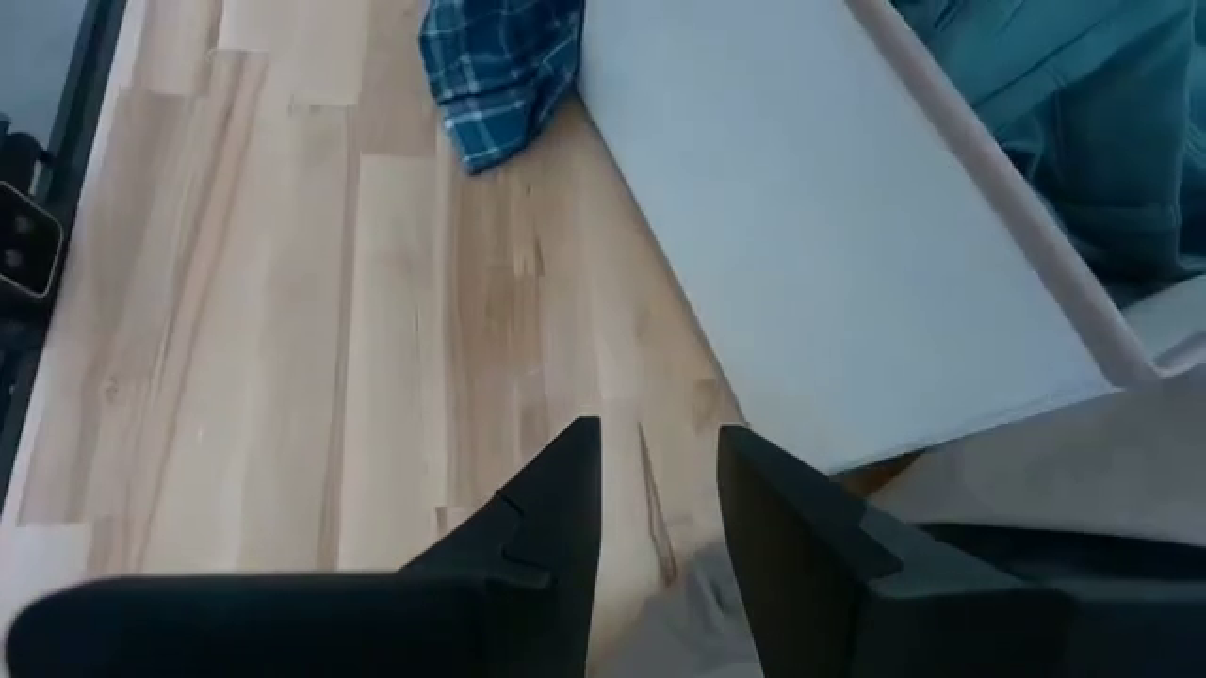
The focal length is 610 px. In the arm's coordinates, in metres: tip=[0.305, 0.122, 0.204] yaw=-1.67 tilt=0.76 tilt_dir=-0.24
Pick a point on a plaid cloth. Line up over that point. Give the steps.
Plaid cloth: at (496, 44)
Where the gripper would land: (570, 539)
Error right in the image: about -0.054 m
Error up in the image: about 0.274 m
Image right, in the arm's axes = (cos(yaw), sin(yaw)) = (cos(-1.67), sin(-1.67)) = (-0.099, -0.995)
Image up, in the arm's axes = (-sin(yaw), cos(yaw)) = (0.995, -0.099)
Move = error right * image right + error up * image up = -0.054 * (-0.099, -0.995) + 0.274 * (0.995, -0.099) = (0.278, 0.027) m
Target = tip + move = (0.305, 0.122) + (0.278, 0.027) = (0.583, 0.149) m
Distance to move = sqrt(0.278^2 + 0.027^2) = 0.279 m
Lined up before moving (within 0.02 m)? 0.279 >= 0.02, so no
